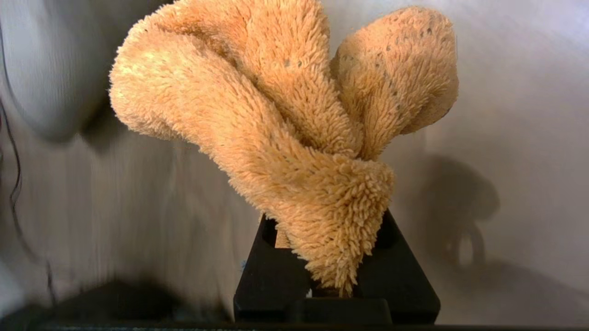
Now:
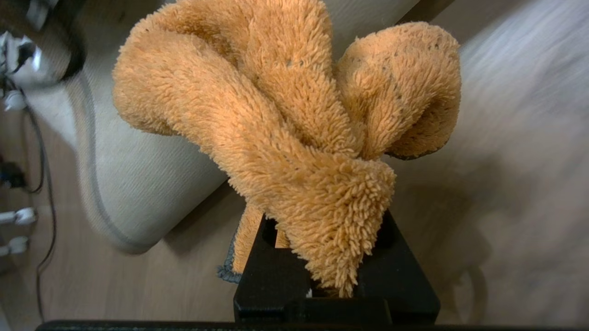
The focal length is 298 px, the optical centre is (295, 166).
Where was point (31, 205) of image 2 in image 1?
out of view
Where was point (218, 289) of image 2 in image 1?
[127, 181]
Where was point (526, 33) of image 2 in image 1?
out of view
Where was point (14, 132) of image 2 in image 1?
out of view
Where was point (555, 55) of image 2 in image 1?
out of view
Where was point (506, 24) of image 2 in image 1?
out of view
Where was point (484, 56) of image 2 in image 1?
out of view
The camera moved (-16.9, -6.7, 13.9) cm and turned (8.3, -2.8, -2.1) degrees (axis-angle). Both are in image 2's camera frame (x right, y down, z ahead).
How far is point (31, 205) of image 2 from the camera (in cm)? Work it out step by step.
In image 1: out of view, so can't triangulate
Estimated depth ~ 84.1 cm
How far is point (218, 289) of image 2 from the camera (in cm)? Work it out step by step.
In image 1: (127, 181)
Lens distortion: small
Corrected for the turn = (127, 181) rotated by (-8.3, 2.8, 2.1) degrees = (142, 218)
Shift in x = 142 - 218 = -76 px
Pixels from centre = 142 - 295 = -153 px
Depth = (focal length * move right - pixels from centre * move ahead) / shift = (298 * (-16.9) - (-153) * 13.9) / (-76) = (-5036.2 - (-2126.7)) / (-76) = -2909.5 / (-76) = 38.3 cm
